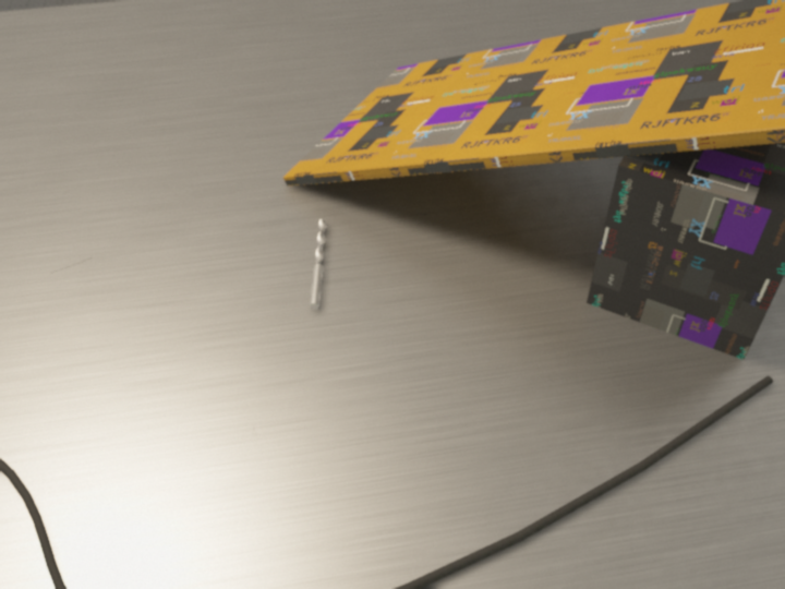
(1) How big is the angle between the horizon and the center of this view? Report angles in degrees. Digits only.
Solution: 46
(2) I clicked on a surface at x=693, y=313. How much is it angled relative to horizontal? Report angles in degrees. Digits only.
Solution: 90
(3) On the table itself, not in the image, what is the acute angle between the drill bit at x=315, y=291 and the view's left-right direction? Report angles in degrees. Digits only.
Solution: 90
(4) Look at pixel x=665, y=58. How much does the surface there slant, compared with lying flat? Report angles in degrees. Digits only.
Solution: 25
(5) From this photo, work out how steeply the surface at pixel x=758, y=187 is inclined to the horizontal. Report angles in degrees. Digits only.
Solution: 0
